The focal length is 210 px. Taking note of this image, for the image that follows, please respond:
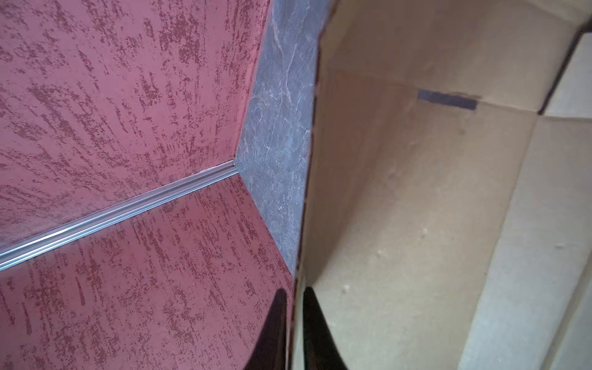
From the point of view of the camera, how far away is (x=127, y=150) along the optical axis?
1.313ft

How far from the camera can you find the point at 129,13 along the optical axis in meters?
0.228

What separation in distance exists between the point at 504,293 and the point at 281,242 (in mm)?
468

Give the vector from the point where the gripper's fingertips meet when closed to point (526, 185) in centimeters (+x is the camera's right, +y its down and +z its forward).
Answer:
(15.1, -4.7, 3.8)

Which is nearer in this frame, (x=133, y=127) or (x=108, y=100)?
(x=108, y=100)

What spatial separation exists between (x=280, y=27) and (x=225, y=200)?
0.510 m

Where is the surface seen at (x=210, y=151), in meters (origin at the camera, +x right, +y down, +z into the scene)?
(-0.228, -0.074, 0.577)

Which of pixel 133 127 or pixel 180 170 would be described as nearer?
pixel 133 127

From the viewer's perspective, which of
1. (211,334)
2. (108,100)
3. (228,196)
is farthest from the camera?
(228,196)

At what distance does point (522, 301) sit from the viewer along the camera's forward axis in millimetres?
153

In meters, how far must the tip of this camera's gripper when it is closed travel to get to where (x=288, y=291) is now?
0.612

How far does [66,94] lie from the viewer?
0.852ft

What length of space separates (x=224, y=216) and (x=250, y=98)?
375 mm

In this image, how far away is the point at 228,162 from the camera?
0.700 m

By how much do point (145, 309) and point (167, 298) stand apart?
49 millimetres

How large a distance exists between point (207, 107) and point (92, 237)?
443 mm

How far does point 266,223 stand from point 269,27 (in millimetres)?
453

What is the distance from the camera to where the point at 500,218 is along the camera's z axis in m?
0.142

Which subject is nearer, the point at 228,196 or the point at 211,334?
the point at 211,334

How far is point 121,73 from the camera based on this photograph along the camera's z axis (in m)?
0.276

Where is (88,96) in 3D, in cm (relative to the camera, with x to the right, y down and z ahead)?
(-27.2, -10.4, 27.6)

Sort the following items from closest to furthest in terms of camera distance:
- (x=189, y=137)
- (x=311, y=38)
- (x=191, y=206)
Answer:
(x=311, y=38) < (x=189, y=137) < (x=191, y=206)

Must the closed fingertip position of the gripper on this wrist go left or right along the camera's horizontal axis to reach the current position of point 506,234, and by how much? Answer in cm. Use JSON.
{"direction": "right", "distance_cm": 15.0}

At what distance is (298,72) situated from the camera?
28.8 centimetres

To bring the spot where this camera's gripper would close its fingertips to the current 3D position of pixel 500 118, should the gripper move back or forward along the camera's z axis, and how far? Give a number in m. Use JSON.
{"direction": "forward", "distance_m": 0.029}

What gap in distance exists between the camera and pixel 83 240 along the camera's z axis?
20.29 inches

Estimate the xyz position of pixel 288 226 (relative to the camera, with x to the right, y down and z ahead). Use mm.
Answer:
(-9, 105, 497)
